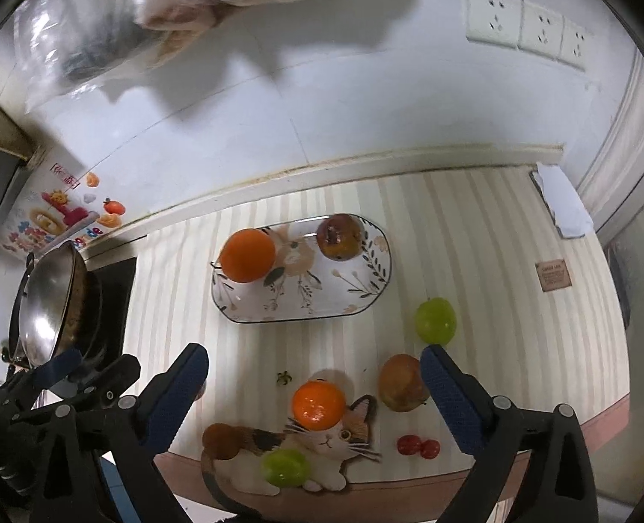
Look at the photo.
Q1. What's the depth to the flowered oval plate at [302, 310] (cm)? Digits only.
A1. 35.8

Q2. Which is nearest the camera out of the reddish-brown fruit at [341, 236] and the spot at [402, 388]?
A2. spot at [402, 388]

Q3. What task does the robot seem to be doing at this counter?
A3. Sorting or moving fruit

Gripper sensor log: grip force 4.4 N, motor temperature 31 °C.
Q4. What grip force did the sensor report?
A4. 4.4 N

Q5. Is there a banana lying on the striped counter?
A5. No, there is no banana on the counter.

Q6. Along the optical axis, what's the offset from the green fruit at [436, 326] to the striped mat at [486, 255] (cm)? Digits only.
A6. 5.9

Q7. What's the camera's distance to the small mandarin at [318, 404] (cm)? Digits only.
A7. 27.3

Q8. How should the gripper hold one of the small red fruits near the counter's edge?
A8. Gently, to avoid crushing it

